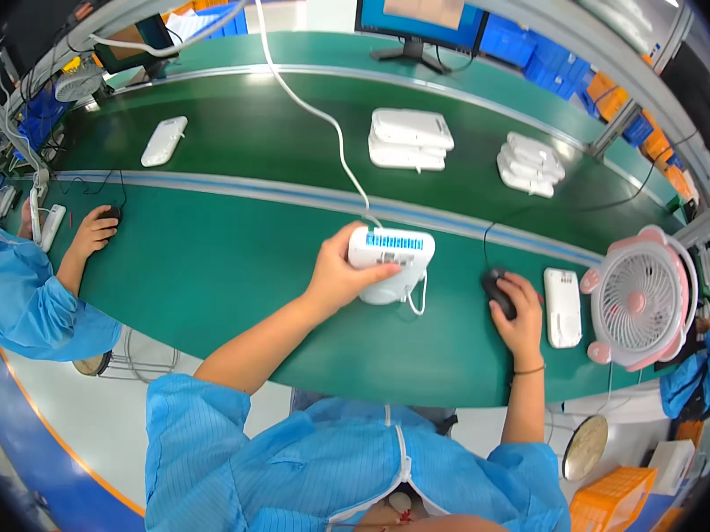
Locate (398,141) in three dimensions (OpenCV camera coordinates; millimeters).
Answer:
(78, -224, 451)

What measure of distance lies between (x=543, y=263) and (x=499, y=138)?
1.186 ft

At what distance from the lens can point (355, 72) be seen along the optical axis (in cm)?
67.6

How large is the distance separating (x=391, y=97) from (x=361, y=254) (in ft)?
2.651

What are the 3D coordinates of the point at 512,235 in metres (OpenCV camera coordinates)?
(0.293, -0.053, 0.446)

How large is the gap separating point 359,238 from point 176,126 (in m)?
0.617

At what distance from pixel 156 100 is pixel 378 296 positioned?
1.067 meters

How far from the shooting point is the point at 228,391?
28.6cm

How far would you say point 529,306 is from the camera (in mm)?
353

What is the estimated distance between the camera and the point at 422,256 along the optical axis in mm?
296

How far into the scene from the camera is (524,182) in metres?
0.512

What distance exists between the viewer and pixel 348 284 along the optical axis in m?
0.306

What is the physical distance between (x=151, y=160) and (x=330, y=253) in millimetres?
552

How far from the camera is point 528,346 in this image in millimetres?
352

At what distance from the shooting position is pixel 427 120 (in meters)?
0.467

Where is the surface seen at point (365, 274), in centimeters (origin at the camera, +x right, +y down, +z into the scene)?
(1.1, 0.9, 30.2)

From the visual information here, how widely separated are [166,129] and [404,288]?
0.686 m

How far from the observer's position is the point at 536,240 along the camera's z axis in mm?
452
